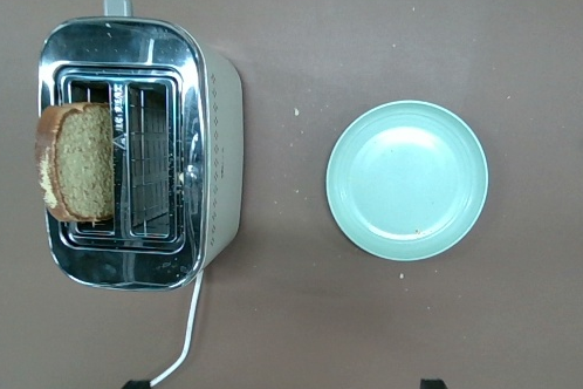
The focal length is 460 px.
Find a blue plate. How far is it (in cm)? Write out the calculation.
Location: (407, 177)
Opposite edges: (327, 181), (487, 181)
Span in pixels = 487 - 327 = 160 px
Physical span ≈ 19.8 cm
Depth = focal length × physical span / span in pixels = 460 × 19.8 / 160 = 56.9 cm
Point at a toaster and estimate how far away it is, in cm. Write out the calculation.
Location: (170, 91)
Opposite edges: (138, 18), (145, 289)
Span in pixels = √((145 - 138)² + (289 - 18)²) = 271 px
Physical span ≈ 24.2 cm
Depth = focal length × physical span / span in pixels = 460 × 24.2 / 271 = 41.1 cm
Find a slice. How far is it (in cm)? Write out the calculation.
Location: (74, 132)
Opposite edges: (74, 103), (74, 220)
Span in pixels = 220 - 103 = 117 px
Physical span ≈ 10.0 cm
Depth = focal length × physical span / span in pixels = 460 × 10.0 / 117 = 39.3 cm
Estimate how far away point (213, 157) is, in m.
0.428
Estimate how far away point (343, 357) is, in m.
0.628
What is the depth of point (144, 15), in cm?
55.8
